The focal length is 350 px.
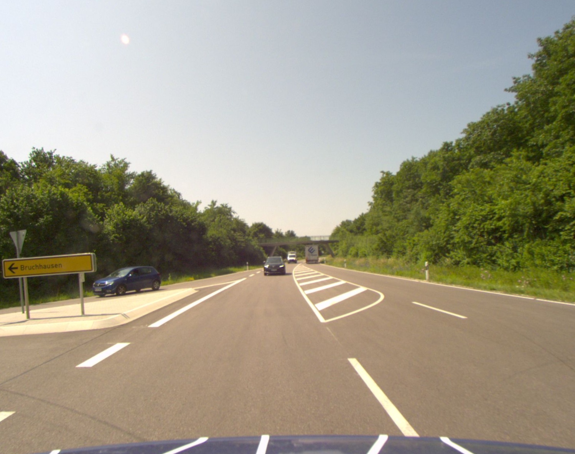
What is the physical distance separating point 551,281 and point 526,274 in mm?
1436

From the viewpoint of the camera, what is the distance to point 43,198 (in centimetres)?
2195

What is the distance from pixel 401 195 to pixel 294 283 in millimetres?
49059

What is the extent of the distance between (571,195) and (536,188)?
154 cm

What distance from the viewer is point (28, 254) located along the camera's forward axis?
65.4 feet

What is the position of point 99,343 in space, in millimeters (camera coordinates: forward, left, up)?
(6777, 3904, -2415)

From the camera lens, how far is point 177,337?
285 inches

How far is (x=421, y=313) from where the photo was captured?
9825mm

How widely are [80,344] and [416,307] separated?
30.3ft

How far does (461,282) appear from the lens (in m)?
18.4

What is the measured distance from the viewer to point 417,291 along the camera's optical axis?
15.3 meters

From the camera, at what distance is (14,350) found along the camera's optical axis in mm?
6540

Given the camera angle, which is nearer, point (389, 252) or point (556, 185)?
point (556, 185)

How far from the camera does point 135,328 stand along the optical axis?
26.8ft

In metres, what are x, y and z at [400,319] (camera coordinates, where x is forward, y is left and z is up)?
(8.85, -2.82, -2.38)

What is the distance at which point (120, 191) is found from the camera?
40.4m

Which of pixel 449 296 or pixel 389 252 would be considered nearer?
pixel 449 296

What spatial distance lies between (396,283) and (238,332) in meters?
13.5

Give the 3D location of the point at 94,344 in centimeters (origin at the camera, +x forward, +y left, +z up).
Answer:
(674, 400, -242)

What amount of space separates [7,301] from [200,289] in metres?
11.1

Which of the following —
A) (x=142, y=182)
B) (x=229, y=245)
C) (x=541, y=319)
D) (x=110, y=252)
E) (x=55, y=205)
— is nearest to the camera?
(x=541, y=319)

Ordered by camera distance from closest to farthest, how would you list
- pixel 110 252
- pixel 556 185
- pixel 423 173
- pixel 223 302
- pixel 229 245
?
pixel 223 302 < pixel 556 185 < pixel 110 252 < pixel 229 245 < pixel 423 173

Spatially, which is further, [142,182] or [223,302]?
[142,182]
